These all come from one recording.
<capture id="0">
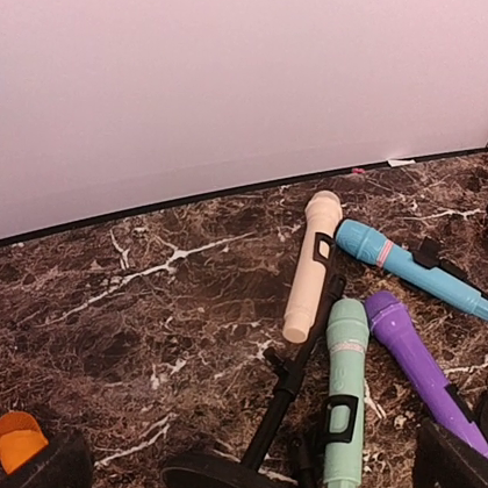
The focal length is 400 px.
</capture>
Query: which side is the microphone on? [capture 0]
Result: right
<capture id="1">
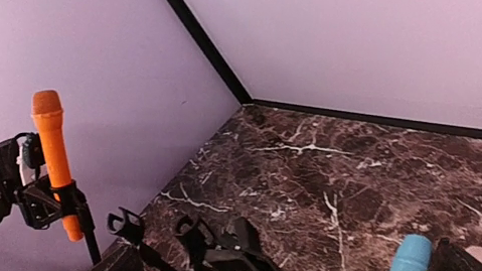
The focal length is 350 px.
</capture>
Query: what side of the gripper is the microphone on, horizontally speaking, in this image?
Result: right
